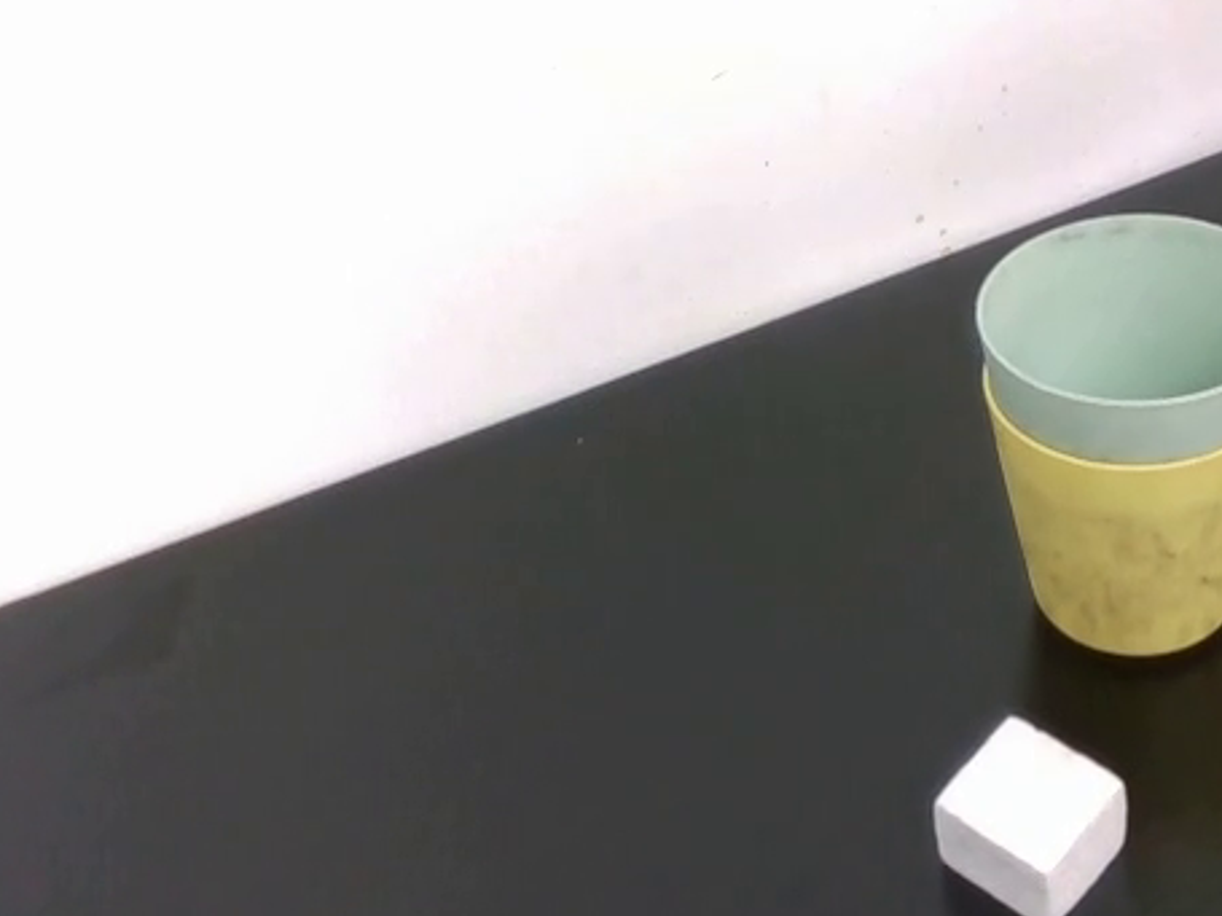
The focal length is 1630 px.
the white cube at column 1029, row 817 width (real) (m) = 0.044
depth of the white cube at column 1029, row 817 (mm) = 404
